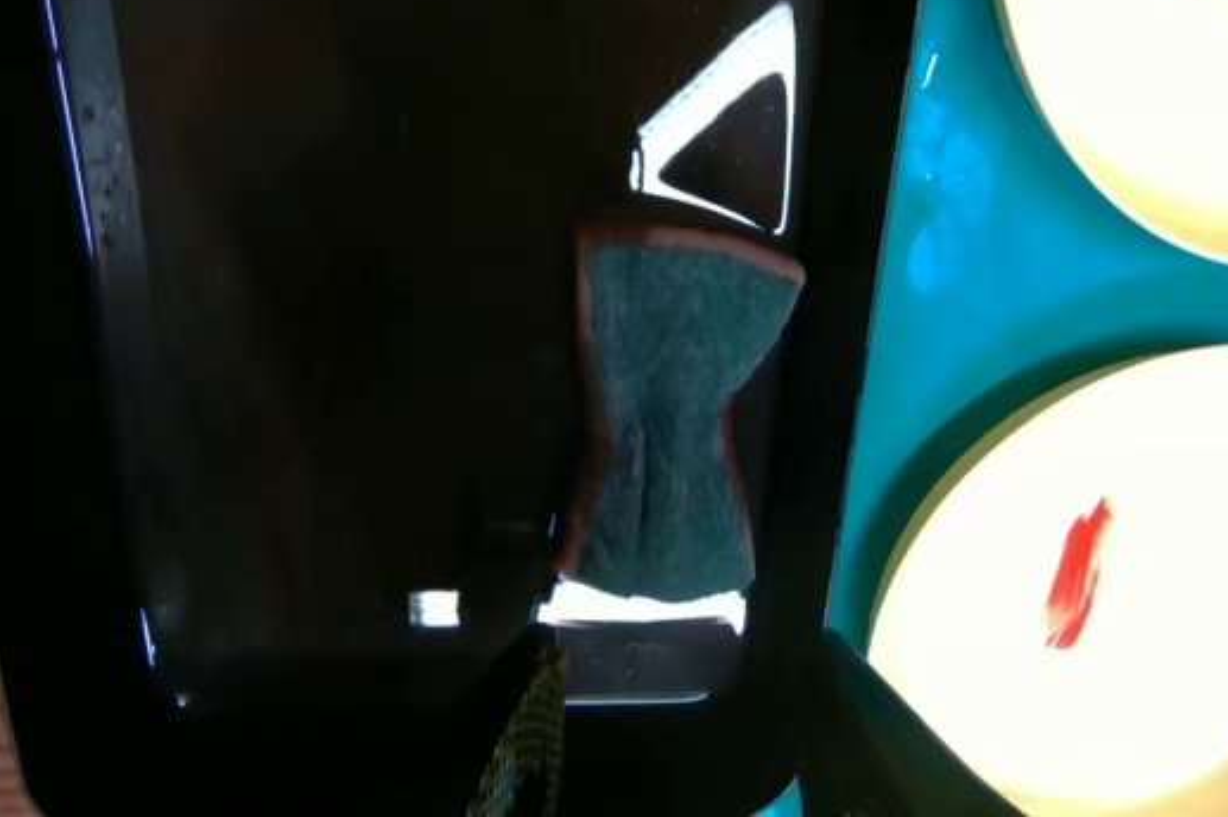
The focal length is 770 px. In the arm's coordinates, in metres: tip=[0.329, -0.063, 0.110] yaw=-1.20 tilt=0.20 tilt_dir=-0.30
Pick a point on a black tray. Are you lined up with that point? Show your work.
Black tray: at (279, 319)
Going straight down, the gripper lands at: (629, 419)
Offset right in the image ≈ -0.085 m
Offset up in the image ≈ 0.020 m
Image right, in the arm's axes = (cos(yaw), sin(yaw)) = (cos(-1.20), sin(-1.20)) = (0.362, -0.932)
Image up, in the arm's axes = (-sin(yaw), cos(yaw)) = (0.932, 0.362)
Move = offset right × image right + offset up × image up = -0.085 × (0.362, -0.932) + 0.020 × (0.932, 0.362) = (-0.012, 0.086) m
Goal = tip + move = (0.329, -0.063) + (-0.012, 0.086) = (0.317, 0.023) m
Distance to move = √((-0.012)² + 0.086²) = 0.087 m
Lined up (within 0.02 m)? 0.087 ≥ 0.02, so no
